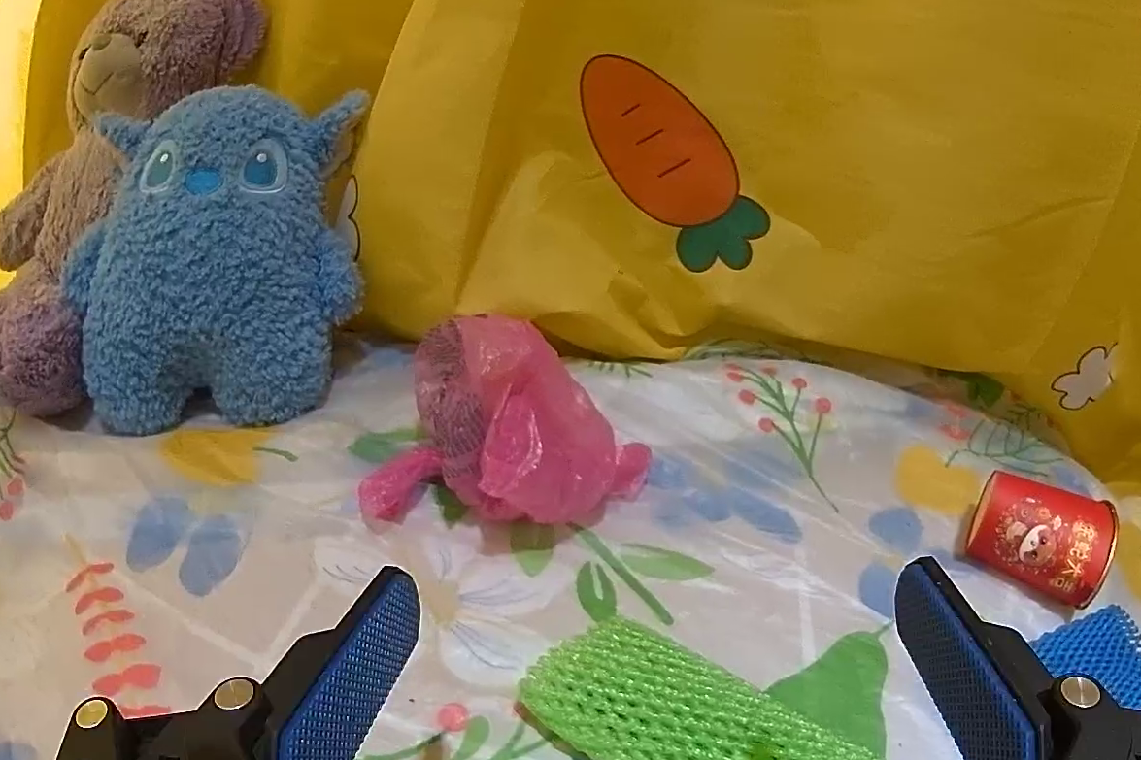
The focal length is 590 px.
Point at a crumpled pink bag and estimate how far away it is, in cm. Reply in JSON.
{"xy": [520, 436], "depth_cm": 24.0}
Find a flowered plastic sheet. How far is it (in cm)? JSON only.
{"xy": [763, 460], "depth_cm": 35.2}
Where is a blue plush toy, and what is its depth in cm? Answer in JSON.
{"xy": [215, 266], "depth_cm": 23.8}
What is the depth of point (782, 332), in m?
0.405
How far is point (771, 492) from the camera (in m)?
0.335
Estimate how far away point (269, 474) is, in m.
0.247
